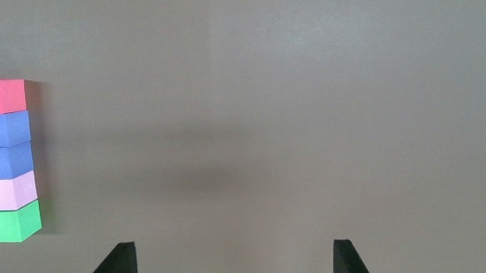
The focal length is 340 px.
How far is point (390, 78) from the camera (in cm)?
62.7
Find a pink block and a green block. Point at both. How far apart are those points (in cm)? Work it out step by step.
Pink block: at (1, 194), depth: about 60.7 cm
Green block: at (9, 226), depth: about 61.8 cm
Difference across the image: about 6.2 cm
Depth difference = 61.8 - 60.7 = 1.1 cm
Straight-line distance = sqrt(difference across the image^2 + depth difference^2) = sqrt(6.2^2 + 1.1^2) = 6.3 cm
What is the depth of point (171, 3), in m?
0.611
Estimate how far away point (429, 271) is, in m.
0.687
